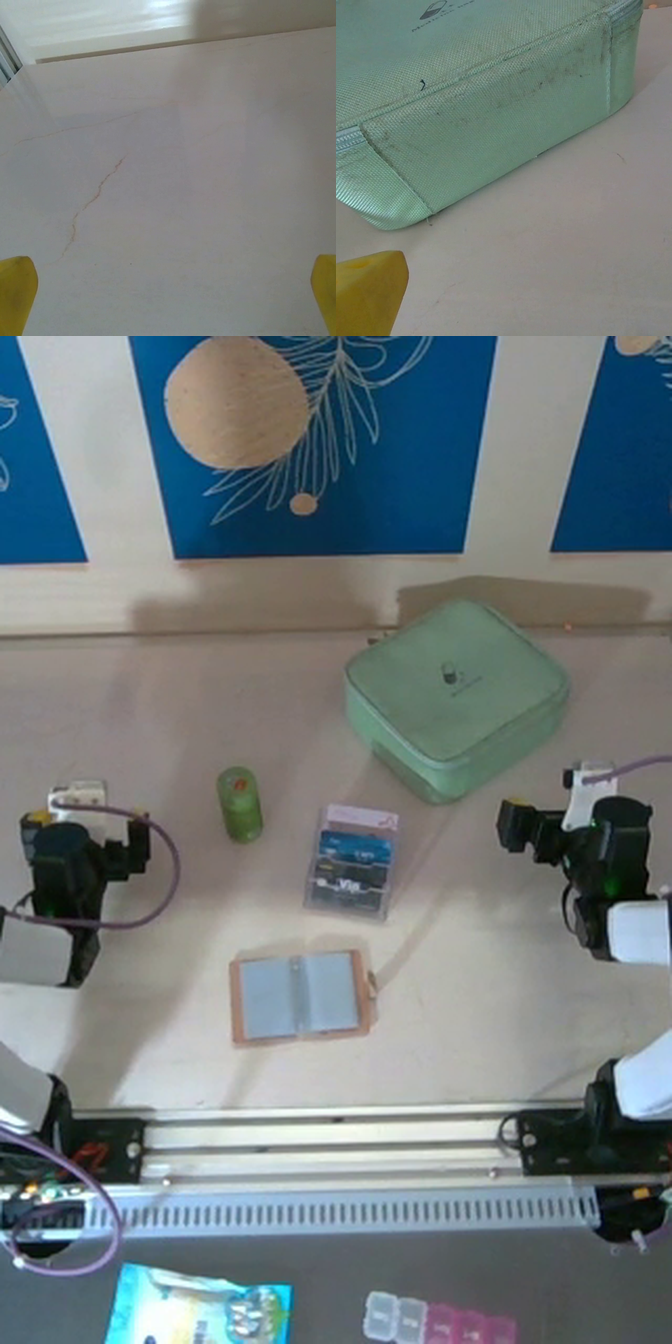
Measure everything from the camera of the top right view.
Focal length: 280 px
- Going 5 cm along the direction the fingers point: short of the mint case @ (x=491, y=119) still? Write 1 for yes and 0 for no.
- 1
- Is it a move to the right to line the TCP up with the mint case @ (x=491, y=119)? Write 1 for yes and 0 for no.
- 0
